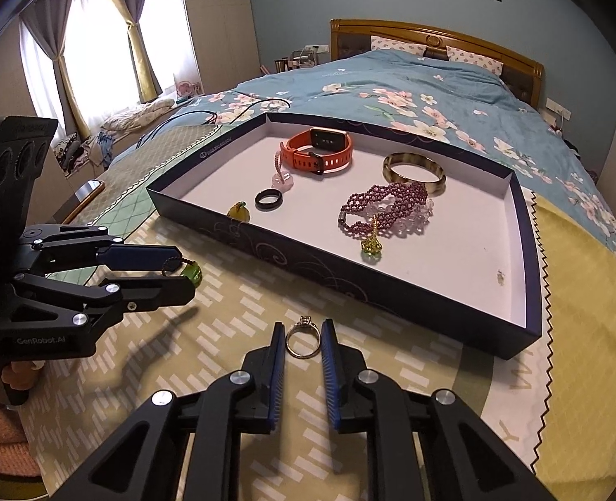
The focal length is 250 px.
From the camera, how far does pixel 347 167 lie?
23.4 cm

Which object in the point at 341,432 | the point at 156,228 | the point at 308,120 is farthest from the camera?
the point at 308,120

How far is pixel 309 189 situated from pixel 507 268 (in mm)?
172

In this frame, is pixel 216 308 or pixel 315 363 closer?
pixel 315 363

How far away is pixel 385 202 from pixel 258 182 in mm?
116

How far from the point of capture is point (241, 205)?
175mm

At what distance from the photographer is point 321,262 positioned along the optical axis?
12.9 cm

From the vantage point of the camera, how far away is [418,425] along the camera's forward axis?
0.196 ft

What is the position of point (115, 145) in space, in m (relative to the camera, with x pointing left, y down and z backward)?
(1.498, -0.866, -1.447)

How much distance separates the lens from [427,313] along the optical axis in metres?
0.113

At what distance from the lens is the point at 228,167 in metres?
0.255

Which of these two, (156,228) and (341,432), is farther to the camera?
(156,228)

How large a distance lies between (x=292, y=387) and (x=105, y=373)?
0.122 meters

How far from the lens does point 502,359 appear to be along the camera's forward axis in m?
0.102

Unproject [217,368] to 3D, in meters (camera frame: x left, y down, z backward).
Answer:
(0.047, 0.061, -0.115)

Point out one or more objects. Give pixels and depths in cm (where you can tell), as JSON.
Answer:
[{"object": "dark blue tray", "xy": [341, 267], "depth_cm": 12.4}, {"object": "gold ring", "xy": [303, 339]}, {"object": "green stone ring", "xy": [193, 273]}, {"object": "phone", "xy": [89, 188], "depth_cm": 27.6}]

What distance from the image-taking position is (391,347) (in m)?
0.118

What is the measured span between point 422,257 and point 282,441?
135 millimetres
